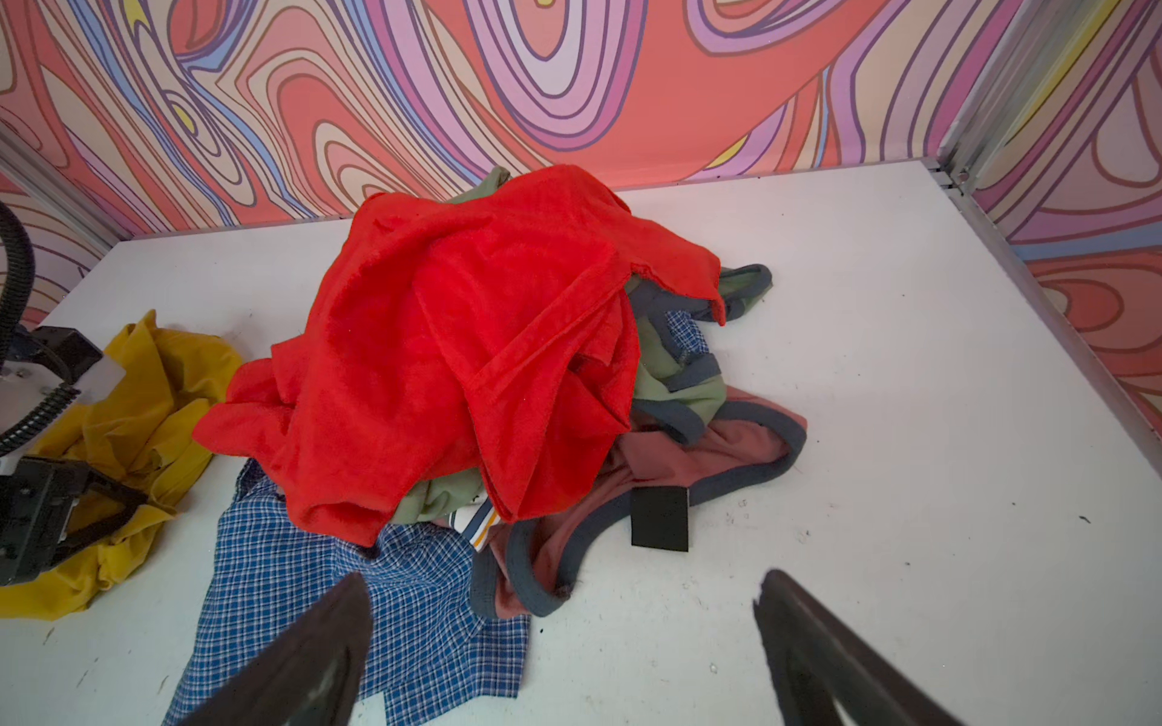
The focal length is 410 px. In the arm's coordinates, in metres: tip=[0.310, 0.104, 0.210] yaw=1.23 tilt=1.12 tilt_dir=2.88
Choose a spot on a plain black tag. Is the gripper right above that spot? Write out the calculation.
Plain black tag: at (659, 505)
Spot straight below the gripper: (607, 654)
Gap right in the image: about 0.043 m
Gap up in the image: about 0.077 m
Image right, in the arm's axes = (cos(yaw), sin(yaw)) = (cos(1.23), sin(1.23)) = (0.334, 0.942)
Image up, in the arm's axes = (-sin(yaw), cos(yaw)) = (-0.942, 0.334)
Move = gap right * image right + gap up * image up = 0.043 * (0.334, 0.942) + 0.077 * (-0.942, 0.334) = (-0.058, 0.066) m
Goal = tip + move = (0.310, 0.104) + (-0.058, 0.066) = (0.252, 0.170) m
Distance to move = sqrt((-0.058)^2 + 0.066^2) = 0.088 m
Lined up (within 0.02 m)? 0.088 >= 0.02, so no
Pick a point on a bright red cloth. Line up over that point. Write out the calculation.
Bright red cloth: at (462, 359)
Spot straight below the gripper: (607, 654)
Gap right in the image: about -0.058 m
Gap up in the image: about 0.114 m
Image right, in the arm's axes = (cos(yaw), sin(yaw)) = (cos(1.23), sin(1.23)) = (0.334, 0.942)
Image up, in the arm's axes = (-sin(yaw), cos(yaw)) = (-0.942, 0.334)
Move = gap right * image right + gap up * image up = -0.058 * (0.334, 0.942) + 0.114 * (-0.942, 0.334) = (-0.127, -0.017) m
Goal = tip + move = (0.310, 0.104) + (-0.127, -0.017) = (0.183, 0.087) m
Distance to move = sqrt((-0.127)^2 + (-0.017)^2) = 0.128 m
Already lined up (within 0.02 m)? 0.128 >= 0.02, so no
